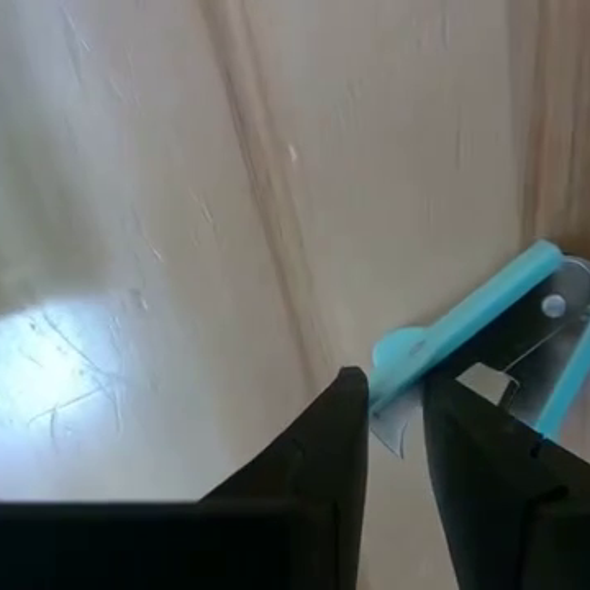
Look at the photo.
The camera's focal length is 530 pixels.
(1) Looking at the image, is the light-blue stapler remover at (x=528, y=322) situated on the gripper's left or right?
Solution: My answer: right.
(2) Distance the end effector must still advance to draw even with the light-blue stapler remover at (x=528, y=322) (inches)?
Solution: 0.8 in more.
